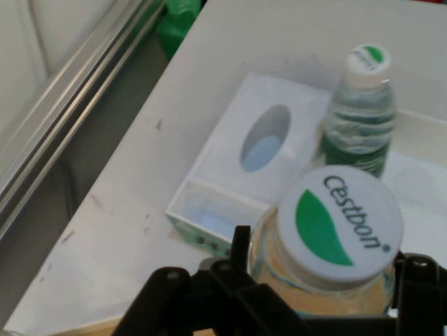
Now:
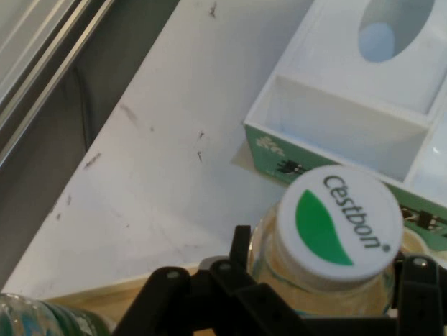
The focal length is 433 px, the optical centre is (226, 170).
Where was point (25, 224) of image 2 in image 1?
[16, 286]
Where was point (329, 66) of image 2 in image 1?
[222, 174]
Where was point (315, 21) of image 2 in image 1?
[215, 143]
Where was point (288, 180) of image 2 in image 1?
[205, 248]
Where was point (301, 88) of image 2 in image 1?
[204, 189]
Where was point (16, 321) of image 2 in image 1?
out of view
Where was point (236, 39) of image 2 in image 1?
[176, 145]
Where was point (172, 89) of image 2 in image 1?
[128, 182]
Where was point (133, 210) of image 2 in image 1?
[96, 273]
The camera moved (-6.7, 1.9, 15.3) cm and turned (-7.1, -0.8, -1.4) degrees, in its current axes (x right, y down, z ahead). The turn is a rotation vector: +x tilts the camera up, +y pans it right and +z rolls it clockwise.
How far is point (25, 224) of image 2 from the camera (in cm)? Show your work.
Same point in image 1: (16, 286)
Lens distortion: small
With the camera's turn undone = (16, 286) rotated by (7.1, 0.8, 1.4) degrees = (26, 225)
Parallax in x = 26 - 25 = 1 px, too small to triangulate
Depth ≈ 57.1 cm
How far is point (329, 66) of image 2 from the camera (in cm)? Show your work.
Same point in image 1: (222, 174)
Lens distortion: small
With the camera's turn undone = (222, 174) rotated by (7.1, 0.8, 1.4) degrees = (229, 120)
Parallax in x = 229 - 329 = -100 px
Pixels from centre = 229 - 226 = 3 px
Depth = (focal length × move right - pixels from centre × move ahead) / parallax = (433 × (-6.7) - 3 × 15.3) / (-100) = (-2901.1 - 45.9) / (-100) = -2947 / (-100) = 29.5 cm
